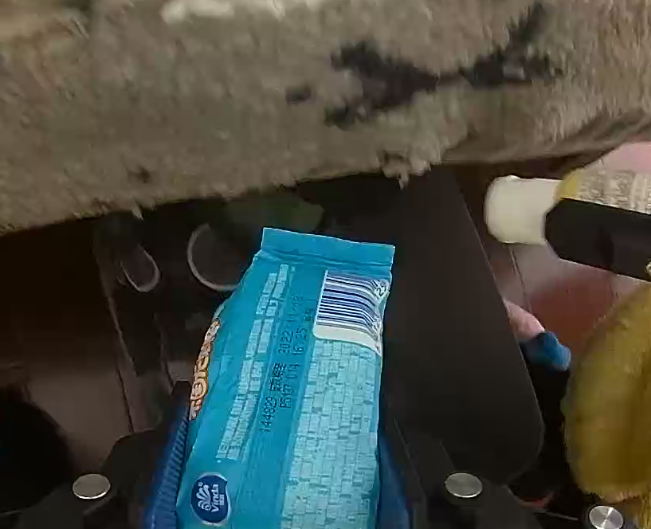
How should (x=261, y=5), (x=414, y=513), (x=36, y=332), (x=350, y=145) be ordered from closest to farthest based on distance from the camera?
(x=414, y=513)
(x=261, y=5)
(x=350, y=145)
(x=36, y=332)

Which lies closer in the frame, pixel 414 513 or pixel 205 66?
pixel 414 513

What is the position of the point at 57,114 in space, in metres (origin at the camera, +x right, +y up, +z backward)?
(-0.065, 0.038, -0.105)

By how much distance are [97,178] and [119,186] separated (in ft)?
0.036

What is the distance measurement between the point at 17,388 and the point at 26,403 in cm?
1.6

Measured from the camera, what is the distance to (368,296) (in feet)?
0.420

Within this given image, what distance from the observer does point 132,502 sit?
72 millimetres

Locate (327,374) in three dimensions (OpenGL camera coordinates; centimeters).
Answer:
(0.1, -2.4, -10.7)

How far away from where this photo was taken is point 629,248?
113mm

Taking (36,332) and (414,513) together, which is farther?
(36,332)

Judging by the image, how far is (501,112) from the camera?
181mm

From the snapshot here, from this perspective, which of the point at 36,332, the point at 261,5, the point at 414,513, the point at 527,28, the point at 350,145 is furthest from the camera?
the point at 36,332

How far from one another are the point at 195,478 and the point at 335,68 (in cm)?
11.0

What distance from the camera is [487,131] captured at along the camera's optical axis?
0.195 metres

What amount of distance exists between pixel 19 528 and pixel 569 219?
0.151m

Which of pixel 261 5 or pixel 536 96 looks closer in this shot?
pixel 261 5

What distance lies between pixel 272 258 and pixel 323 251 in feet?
0.050

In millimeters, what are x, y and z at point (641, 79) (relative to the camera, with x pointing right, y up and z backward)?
(152, 87, -187)

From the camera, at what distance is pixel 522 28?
13.3 centimetres

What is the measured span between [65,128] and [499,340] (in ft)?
0.781

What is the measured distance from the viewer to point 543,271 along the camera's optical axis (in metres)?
0.605

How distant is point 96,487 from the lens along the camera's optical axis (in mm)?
72

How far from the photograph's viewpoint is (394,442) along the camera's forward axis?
9.5 centimetres
